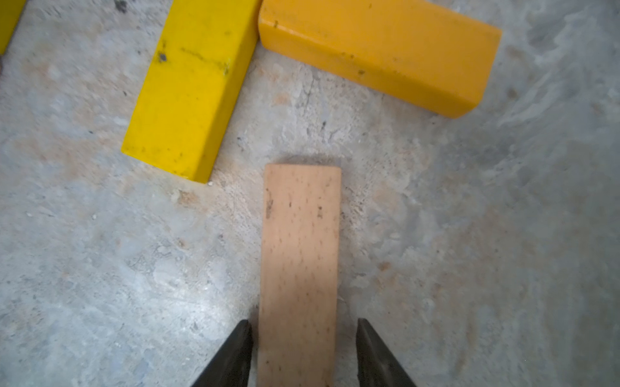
1. In order to align with the yellow block near x=210, y=34, should the arm translate left or right?
left
2. How much does the wrist need to advance for the fingertips to be even with the yellow block near x=210, y=34 in inches?
1.5 inches
3. Is the separation between the plain tan wooden bar and the tool tip below 4 inches?
yes
